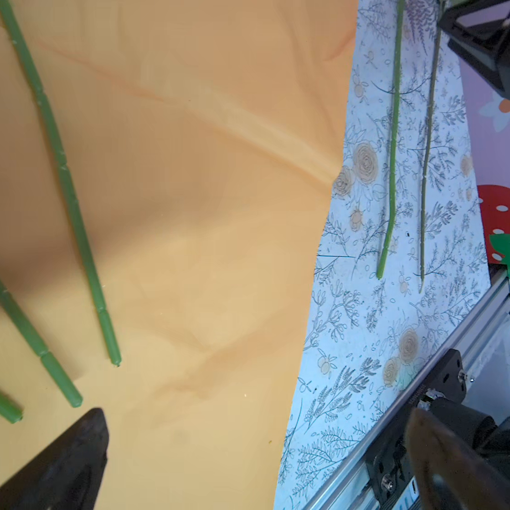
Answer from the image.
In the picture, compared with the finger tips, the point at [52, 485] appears lower.
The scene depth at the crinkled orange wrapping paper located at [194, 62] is 20.2 cm.
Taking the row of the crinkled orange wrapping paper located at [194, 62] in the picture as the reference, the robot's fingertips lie below it.
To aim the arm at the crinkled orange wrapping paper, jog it 4.0 cm left and 10.1 cm up.
